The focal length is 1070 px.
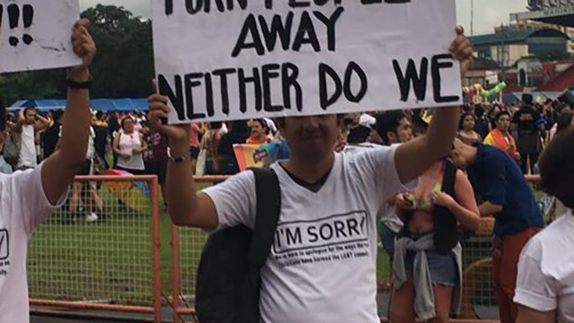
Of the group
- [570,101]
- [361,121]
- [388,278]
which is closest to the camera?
[388,278]

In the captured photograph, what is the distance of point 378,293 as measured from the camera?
32.0ft

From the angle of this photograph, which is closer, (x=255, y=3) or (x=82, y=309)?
(x=255, y=3)

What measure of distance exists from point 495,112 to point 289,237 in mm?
20974

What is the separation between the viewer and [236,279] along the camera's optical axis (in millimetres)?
3696

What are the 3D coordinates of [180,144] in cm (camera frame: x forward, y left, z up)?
(368, 37, 6)

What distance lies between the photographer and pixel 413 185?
4033 mm

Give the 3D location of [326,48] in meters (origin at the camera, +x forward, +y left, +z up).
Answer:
(3.85, -0.14, 0.40)

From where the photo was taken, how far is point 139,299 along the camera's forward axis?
32.7ft

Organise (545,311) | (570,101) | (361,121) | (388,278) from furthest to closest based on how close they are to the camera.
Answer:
1. (570,101)
2. (361,121)
3. (388,278)
4. (545,311)

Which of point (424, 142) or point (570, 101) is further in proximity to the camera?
point (570, 101)

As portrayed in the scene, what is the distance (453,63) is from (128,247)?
20.9 ft

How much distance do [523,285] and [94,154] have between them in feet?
57.8

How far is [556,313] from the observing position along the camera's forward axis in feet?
11.3

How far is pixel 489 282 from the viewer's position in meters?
8.89

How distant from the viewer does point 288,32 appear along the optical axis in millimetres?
3844

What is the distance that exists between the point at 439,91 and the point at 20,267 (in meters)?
1.57

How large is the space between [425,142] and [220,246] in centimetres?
81

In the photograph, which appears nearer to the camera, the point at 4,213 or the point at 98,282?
the point at 4,213

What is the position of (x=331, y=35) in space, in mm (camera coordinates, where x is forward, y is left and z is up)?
(3864, -159, 453)

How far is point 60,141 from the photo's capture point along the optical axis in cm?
370

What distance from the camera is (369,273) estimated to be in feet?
12.3

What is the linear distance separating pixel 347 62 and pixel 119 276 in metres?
6.45
